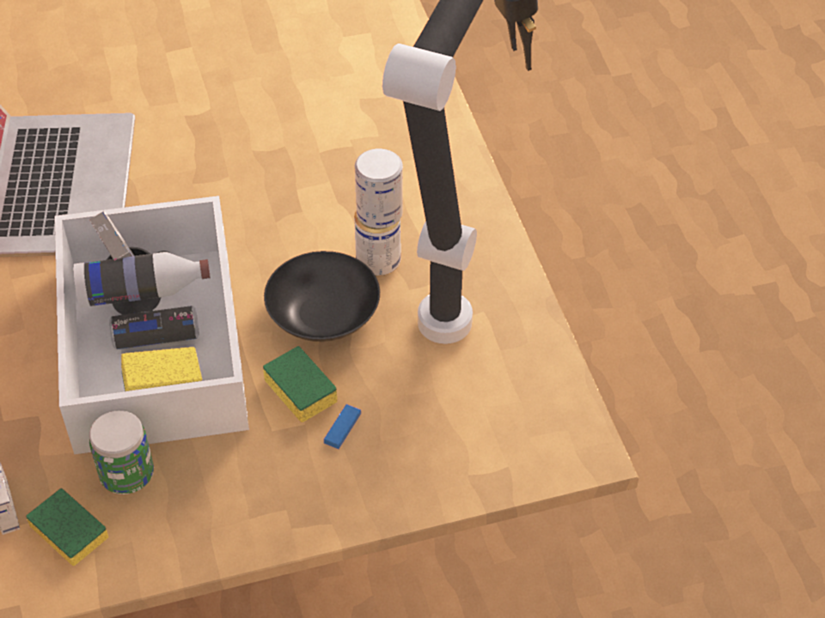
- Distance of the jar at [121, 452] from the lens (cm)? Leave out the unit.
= 203
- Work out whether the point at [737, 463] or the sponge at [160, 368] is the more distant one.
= point at [737, 463]
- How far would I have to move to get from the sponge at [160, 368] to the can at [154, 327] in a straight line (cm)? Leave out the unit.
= 12
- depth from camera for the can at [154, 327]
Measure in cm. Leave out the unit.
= 225
